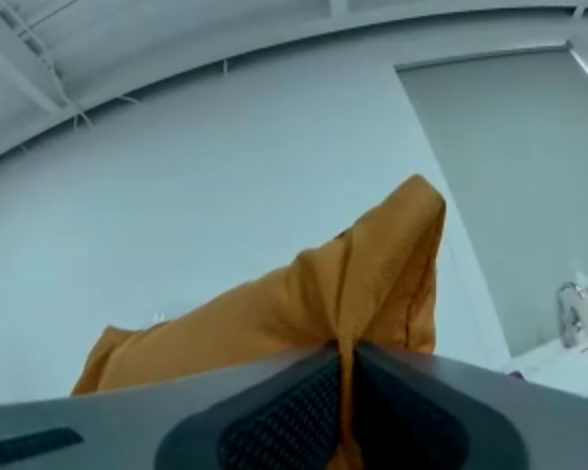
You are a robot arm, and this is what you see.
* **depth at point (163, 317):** 102 cm
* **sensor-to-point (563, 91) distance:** 138 cm
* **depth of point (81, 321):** 144 cm
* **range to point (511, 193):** 128 cm
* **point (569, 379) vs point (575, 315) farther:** point (575, 315)
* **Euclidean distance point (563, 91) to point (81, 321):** 321 cm
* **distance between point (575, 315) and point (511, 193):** 68 cm
